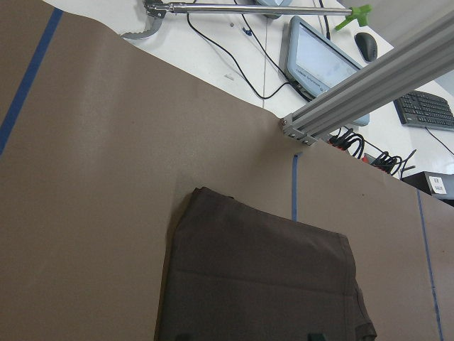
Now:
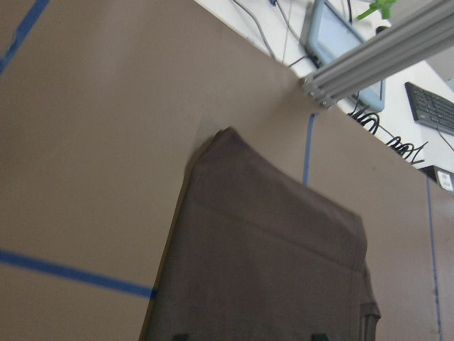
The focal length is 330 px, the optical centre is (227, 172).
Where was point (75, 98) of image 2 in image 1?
[55, 198]
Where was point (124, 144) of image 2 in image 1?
[109, 234]
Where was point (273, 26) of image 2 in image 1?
[250, 58]
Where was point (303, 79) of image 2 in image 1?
[283, 121]
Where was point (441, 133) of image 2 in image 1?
[430, 131]
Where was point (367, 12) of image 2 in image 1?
[344, 23]
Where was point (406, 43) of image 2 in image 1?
[378, 88]
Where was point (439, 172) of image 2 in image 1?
[431, 177]
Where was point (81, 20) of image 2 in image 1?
[54, 113]
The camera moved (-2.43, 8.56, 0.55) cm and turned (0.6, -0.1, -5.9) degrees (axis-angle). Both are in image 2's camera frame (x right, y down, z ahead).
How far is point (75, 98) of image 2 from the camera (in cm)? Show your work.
In image 1: (55, 198)
Lens distortion: small
Corrected for the turn = (55, 198) rotated by (-0.6, 0.1, 5.9) degrees = (54, 184)
Disparity in y = 184 - 98 = 86 px
Pixels from centre = 184 - 172 = 12 px
Depth = (focal length × move down - pixels from centre × move ahead) / disparity = (330 × 8.56 - 12 × 0.55) / 86 = (2824.8 - 6.6) / 86 = 2818.2 / 86 = 32.8 cm
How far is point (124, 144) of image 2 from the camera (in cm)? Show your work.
In image 1: (109, 234)
Lens distortion: small
Corrected for the turn = (109, 234) rotated by (-0.6, 0.1, 5.9) degrees = (104, 225)
Disparity in y = 225 - 144 = 81 px
Pixels from centre = 225 - 172 = 53 px
Depth = (focal length × move down - pixels from centre × move ahead) / disparity = (330 × 8.56 - 53 × 0.55) / 81 = (2824.8 - 29.15) / 81 = 2795.65 / 81 = 34.5 cm
